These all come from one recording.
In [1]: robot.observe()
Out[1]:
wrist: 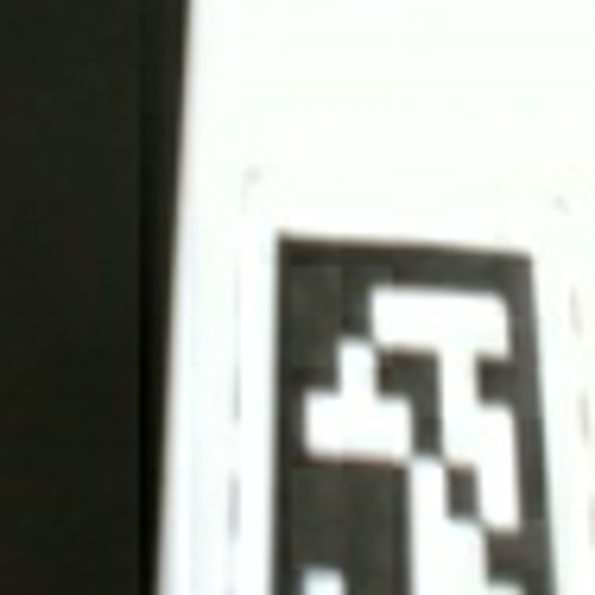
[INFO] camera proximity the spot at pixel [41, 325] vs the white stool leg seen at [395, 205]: white stool leg seen at [395, 205]
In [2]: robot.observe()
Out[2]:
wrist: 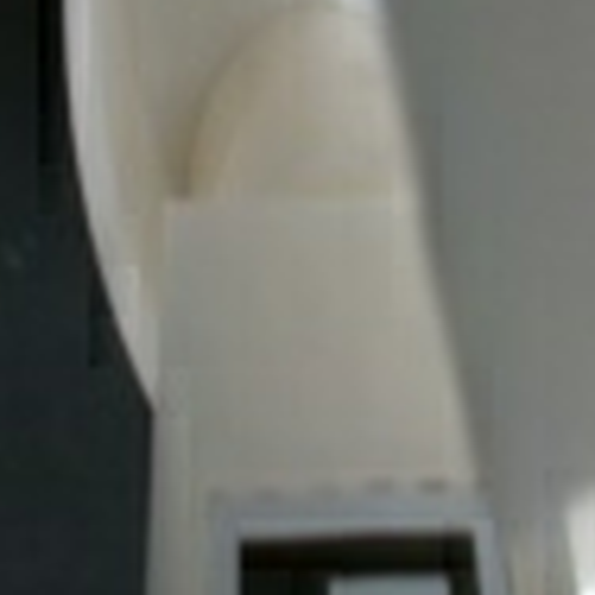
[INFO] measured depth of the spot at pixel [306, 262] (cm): 8.7
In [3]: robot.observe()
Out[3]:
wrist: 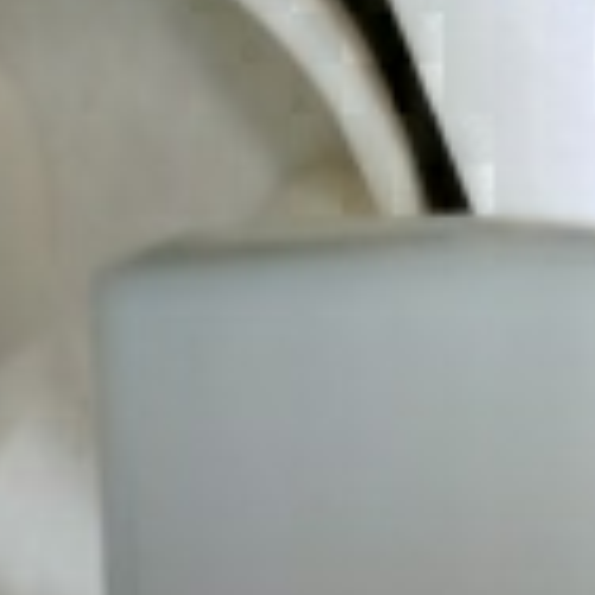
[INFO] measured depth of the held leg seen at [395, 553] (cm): 6.8
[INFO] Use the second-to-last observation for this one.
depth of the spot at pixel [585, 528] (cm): 13.7
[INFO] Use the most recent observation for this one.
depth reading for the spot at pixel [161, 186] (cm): 14.3
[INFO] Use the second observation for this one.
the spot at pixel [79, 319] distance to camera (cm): 15.0
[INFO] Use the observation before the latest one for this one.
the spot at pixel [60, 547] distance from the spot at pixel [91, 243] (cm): 3.5
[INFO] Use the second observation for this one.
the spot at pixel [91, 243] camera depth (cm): 14.5
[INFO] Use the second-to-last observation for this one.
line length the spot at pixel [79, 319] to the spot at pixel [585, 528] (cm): 7.5
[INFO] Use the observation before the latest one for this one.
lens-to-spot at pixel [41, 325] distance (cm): 15.0
